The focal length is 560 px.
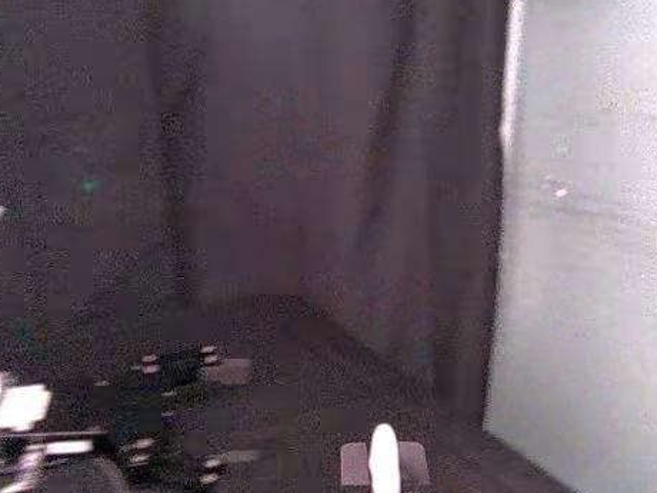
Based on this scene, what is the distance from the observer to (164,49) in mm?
721

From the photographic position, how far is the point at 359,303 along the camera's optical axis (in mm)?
921

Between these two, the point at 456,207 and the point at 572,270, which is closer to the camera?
the point at 572,270

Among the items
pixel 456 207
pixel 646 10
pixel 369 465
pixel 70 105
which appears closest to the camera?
pixel 369 465

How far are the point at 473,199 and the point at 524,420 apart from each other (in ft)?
1.231

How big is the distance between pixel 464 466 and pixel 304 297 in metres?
0.443

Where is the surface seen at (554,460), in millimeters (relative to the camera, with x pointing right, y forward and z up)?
(354, 862, -335)

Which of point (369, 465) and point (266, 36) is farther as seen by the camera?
point (266, 36)

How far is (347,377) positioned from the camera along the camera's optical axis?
640mm

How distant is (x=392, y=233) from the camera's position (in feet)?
2.904

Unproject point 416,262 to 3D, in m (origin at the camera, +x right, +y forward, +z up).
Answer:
(0.141, 0.900, -0.025)

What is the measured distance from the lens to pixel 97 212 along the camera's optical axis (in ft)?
2.483

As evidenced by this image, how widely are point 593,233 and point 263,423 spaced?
19.70 inches

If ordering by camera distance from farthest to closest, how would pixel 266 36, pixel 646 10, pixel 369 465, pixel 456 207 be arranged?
1. pixel 456 207
2. pixel 266 36
3. pixel 646 10
4. pixel 369 465

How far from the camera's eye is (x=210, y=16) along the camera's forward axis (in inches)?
28.61

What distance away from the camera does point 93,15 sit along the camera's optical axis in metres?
0.682

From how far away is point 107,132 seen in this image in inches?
28.72

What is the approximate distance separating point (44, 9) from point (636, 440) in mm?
920

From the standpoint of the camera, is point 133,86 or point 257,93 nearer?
point 133,86

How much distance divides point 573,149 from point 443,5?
0.270 m

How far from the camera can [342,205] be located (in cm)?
86.5

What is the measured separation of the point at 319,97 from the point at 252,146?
0.387 ft

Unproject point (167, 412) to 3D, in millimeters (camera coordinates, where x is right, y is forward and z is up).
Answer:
(-104, 366, -107)
